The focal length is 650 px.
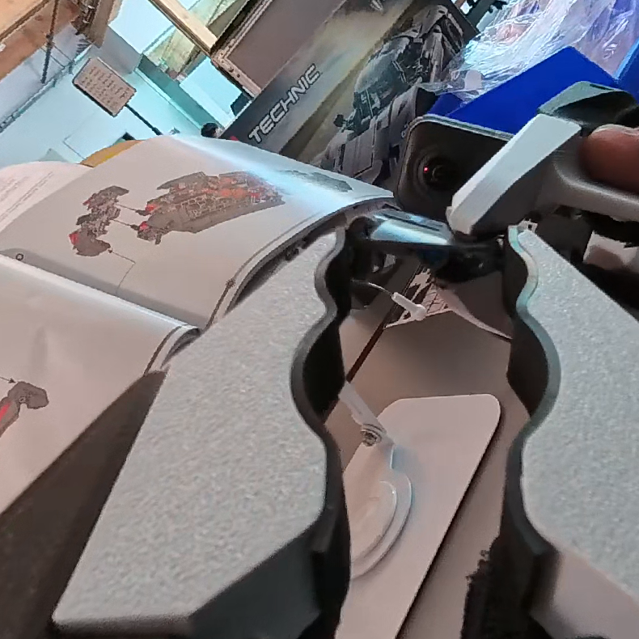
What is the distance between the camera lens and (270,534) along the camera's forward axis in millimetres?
73

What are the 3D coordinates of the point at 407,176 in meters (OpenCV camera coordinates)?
(0.042, -0.064, 0.283)

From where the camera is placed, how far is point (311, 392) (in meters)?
0.099

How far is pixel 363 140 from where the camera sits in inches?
31.36

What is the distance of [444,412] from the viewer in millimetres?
498

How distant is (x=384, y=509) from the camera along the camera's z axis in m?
0.463

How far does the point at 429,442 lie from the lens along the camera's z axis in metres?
0.488

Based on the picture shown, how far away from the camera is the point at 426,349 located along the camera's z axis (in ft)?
1.973

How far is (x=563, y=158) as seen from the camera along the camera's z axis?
0.158 meters

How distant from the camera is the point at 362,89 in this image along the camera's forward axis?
79.1cm
